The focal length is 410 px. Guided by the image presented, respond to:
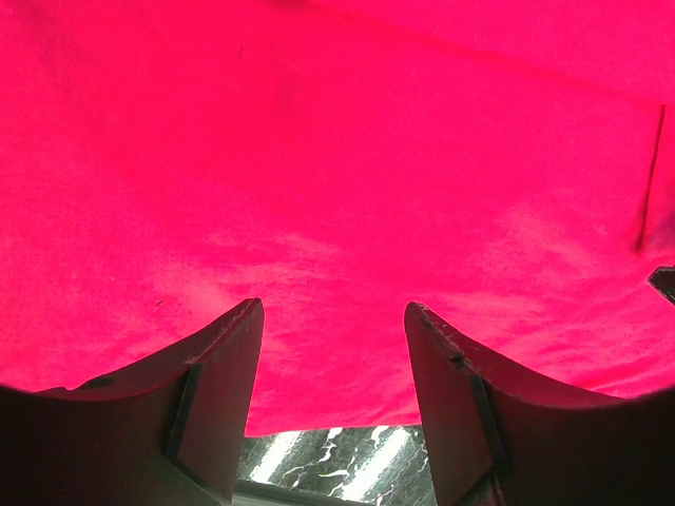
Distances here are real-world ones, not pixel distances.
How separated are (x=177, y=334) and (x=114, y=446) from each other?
0.591 feet

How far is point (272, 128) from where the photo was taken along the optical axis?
18.7cm

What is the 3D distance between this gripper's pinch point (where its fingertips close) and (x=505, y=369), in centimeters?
7.4

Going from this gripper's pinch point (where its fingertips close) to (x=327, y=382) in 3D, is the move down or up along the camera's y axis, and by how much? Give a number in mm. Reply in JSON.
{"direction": "down", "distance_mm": 61}

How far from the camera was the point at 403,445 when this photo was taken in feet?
1.020

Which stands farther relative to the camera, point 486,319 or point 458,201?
point 486,319

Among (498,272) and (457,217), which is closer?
(457,217)

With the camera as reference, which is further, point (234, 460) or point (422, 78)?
point (422, 78)

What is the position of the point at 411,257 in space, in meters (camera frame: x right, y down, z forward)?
(0.041, 0.001, 0.235)

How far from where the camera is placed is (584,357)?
307 mm

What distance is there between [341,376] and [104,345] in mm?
137

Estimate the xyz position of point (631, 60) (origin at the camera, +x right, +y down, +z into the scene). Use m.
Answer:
(0.150, -0.101, 0.208)

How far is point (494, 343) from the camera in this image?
27.9cm

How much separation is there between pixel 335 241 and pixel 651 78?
0.188 metres

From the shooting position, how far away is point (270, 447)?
0.920 ft

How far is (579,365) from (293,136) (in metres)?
0.274

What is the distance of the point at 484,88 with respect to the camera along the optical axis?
200 millimetres

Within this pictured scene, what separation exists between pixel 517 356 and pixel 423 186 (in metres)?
0.155

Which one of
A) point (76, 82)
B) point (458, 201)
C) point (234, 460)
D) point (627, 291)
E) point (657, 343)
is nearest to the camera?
point (234, 460)

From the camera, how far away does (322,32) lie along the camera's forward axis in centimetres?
17.4

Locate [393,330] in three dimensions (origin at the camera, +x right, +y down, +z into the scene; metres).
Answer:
(0.034, 0.046, 0.255)

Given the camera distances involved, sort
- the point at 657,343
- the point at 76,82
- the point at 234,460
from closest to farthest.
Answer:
the point at 234,460
the point at 76,82
the point at 657,343

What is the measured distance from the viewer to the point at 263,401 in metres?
0.256

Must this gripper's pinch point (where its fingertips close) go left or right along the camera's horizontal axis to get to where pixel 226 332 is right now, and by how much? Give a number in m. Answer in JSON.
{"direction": "left", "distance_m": 0.027}

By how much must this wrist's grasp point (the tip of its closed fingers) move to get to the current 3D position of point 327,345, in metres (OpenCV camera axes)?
(-0.005, 0.034, 0.100)

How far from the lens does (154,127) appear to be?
0.176 meters

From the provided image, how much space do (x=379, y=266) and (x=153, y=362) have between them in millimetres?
159
